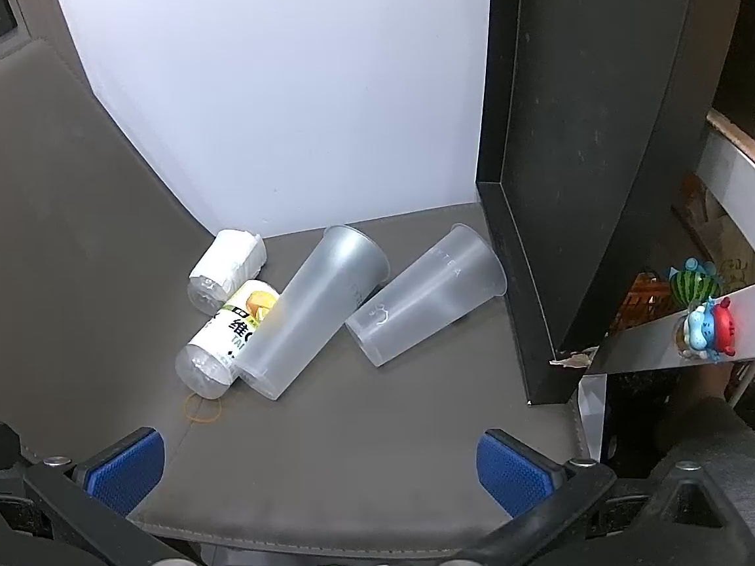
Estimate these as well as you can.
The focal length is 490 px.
How wide is the shorter cup at pixel column 427, row 292 where the fingers would close on it? A rough figure will do.
=> 63mm.
What depth does the camera see the grey leather mat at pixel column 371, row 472 at? A rough figure will do.
=> 386mm.
Can you tell me which is farther away, the white-wrapped bottle at pixel column 227, row 269 or the shorter cup at pixel column 427, row 292?
=> The white-wrapped bottle.
I'm wondering how far the open black box at pixel column 568, row 144 is from the yellow-labelled bottle at pixel column 230, row 337. A rough figure will do.
=> 345mm.
Estimate the camera's range to the taller cup at pixel column 315, row 308. A rough figure will do.
=> 446mm.
